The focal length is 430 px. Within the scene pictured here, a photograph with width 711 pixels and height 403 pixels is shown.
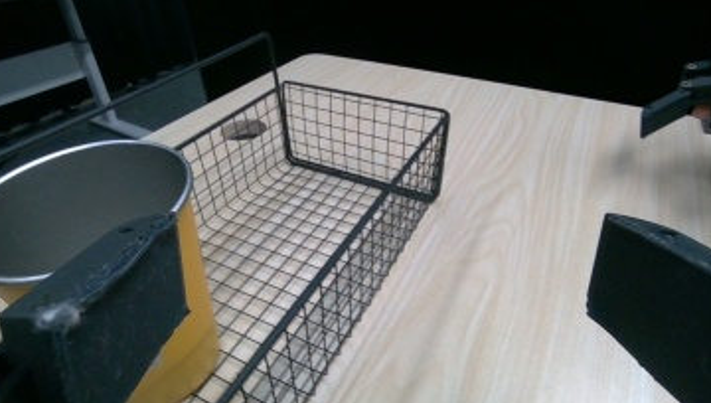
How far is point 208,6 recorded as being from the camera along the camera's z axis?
51.91 inches

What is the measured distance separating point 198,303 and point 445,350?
5.31 inches

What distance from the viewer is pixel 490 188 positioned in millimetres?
363

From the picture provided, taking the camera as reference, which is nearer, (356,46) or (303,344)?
(303,344)

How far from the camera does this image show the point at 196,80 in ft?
7.79

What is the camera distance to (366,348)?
0.24m

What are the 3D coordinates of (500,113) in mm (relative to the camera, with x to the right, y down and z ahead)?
(161, -98, 477)

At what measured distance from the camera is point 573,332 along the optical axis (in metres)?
0.25

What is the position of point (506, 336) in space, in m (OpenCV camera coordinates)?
(0.086, 0.077, 0.246)

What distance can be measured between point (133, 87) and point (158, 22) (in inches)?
15.01

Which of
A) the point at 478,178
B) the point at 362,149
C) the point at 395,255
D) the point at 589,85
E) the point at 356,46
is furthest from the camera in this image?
the point at 356,46

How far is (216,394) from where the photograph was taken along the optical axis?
0.722 ft

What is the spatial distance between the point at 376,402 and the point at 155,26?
2563 millimetres

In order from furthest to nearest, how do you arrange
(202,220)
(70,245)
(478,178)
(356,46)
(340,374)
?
(356,46) → (478,178) → (202,220) → (340,374) → (70,245)

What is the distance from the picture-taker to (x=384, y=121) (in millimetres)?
469

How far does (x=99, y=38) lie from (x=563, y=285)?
7.999 ft

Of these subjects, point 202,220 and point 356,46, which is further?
point 356,46

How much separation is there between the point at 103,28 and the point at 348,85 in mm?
2093

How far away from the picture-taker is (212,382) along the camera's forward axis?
0.23 m

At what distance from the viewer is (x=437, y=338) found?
0.25 m

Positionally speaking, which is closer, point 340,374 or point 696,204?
point 340,374

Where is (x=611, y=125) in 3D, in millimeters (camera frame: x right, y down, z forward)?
(267, -79, 449)

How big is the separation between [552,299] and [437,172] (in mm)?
121
